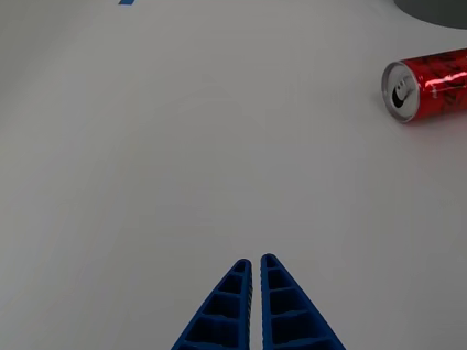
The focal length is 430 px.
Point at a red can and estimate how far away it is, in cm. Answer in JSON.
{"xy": [463, 79], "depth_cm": 35.4}
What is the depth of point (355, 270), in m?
0.262
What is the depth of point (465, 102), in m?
0.364
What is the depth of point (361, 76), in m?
0.436
